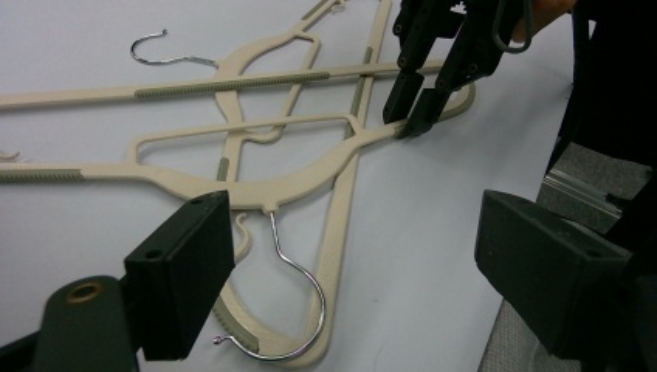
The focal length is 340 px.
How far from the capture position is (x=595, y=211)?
1.024 m

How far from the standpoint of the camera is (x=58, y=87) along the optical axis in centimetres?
24.7

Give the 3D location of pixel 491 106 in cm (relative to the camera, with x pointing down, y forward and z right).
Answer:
(-7.2, 30.2, 14.7)

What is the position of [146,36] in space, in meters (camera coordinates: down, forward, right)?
(-0.136, 0.302, -0.165)

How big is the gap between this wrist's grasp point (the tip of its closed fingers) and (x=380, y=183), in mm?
117

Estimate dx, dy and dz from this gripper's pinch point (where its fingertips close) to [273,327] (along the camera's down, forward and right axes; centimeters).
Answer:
(6.1, 4.8, -3.6)

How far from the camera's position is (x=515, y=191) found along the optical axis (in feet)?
0.787

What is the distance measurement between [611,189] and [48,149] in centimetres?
136.7

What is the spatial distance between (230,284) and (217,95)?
15.3cm

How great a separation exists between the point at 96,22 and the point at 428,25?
0.968 ft

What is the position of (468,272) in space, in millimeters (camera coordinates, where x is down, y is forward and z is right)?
(50, 194, 81)

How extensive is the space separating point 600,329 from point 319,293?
12.4 centimetres

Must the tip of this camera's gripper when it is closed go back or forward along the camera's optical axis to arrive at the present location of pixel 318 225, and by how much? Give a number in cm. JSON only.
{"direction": "forward", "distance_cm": 8.7}

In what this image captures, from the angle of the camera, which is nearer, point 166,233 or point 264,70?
point 166,233

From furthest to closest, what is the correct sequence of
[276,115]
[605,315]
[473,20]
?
[276,115] → [473,20] → [605,315]

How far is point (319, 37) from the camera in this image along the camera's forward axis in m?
0.336

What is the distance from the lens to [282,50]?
1.029 ft

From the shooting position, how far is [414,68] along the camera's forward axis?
0.808 ft

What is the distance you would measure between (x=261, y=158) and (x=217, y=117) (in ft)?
0.173

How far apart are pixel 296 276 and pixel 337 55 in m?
0.225

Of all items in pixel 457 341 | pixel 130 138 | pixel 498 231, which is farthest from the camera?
pixel 130 138

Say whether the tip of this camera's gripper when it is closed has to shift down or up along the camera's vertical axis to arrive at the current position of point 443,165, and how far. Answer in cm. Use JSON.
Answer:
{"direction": "up", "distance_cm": 2.3}

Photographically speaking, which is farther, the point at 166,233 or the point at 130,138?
the point at 130,138

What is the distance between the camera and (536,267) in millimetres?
75

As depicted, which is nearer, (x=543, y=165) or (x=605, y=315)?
(x=605, y=315)

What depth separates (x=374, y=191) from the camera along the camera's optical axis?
222mm

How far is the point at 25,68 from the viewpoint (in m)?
0.255
